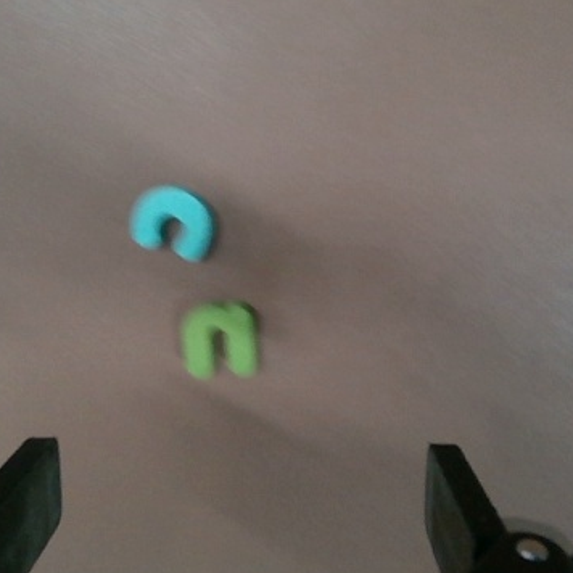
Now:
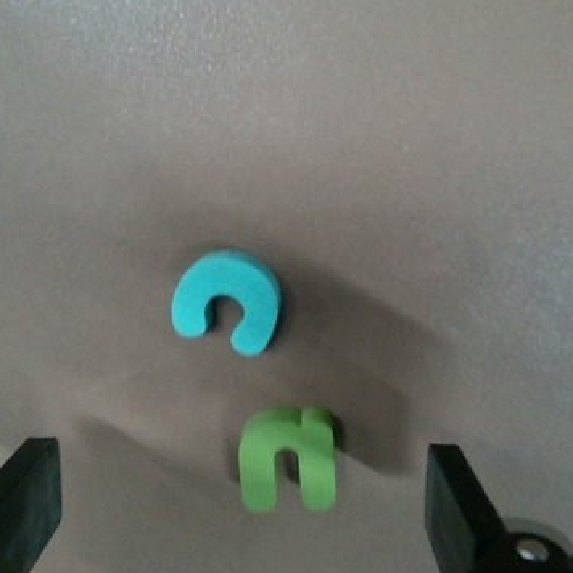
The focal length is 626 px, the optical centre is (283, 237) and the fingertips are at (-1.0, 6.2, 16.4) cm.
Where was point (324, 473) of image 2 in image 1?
[245, 347]
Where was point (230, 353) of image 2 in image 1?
[177, 261]
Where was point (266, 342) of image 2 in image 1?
[203, 254]
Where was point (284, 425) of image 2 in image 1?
[215, 312]
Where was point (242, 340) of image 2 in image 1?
[184, 250]
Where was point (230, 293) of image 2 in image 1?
[174, 213]
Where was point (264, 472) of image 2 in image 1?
[201, 346]
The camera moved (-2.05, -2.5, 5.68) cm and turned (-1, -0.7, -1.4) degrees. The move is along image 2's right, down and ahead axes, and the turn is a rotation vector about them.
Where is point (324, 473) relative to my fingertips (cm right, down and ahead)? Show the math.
Match in image 1: (245, 347)
Lens distortion: small
Corrected for the turn = (245, 347) rotated by (1, 0.7, 1.4) degrees = (250, 335)
Disparity in y = 335 - 473 = -138 px
Pixels from centre = 335 - 237 = 98 px
Depth = (focal length * move down - pixels from centre * move ahead) / disparity = (626 * (-2.5) - 98 * 5.68) / (-138) = (-1565 - 556.64) / (-138) = -2121.64 / (-138) = 15.4 cm
Right of the camera = (x - centre x) * depth / focal length = (324 - 283) * 15.4 / 626 = 1.0 cm
Down from the camera = (y - centre y) * depth / focal length = (473 - 237) * 15.4 / 626 = 5.8 cm
From the fingertips = (right, down, depth) - fingertips = (1.0, 5.8, 15.4) - (-1.0, 6.2, 16.4) = (2.0, -0.4, -1.0) cm
Is that point where the fingertips would close? maybe
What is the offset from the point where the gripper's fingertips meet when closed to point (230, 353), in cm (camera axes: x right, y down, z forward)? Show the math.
Match in image 1: (177, 261)
Lens distortion: small
Corrected for the turn = (177, 261) rotated by (1, 0.7, 1.4) degrees = (184, 248)
Disparity in y = 248 - 353 = -105 px
Pixels from centre = 248 - 237 = 11 px
Depth = (focal length * move down - pixels from centre * move ahead) / disparity = (626 * (-2.5) - 11 * 5.68) / (-105) = (-1565 - 62.48) / (-105) = -1627.48 / (-105) = 15.5 cm
Right of the camera = (x - centre x) * depth / focal length = (230 - 283) * 15.5 / 626 = -1.3 cm
Down from the camera = (y - centre y) * depth / focal length = (353 - 237) * 15.5 / 626 = 2.9 cm
From the fingertips = (right, down, depth) - fingertips = (-1.3, 2.9, 15.5) - (-1.0, 6.2, 16.4) = (-0.3, -3.3, -0.9) cm
Is that point where the fingertips would close? no
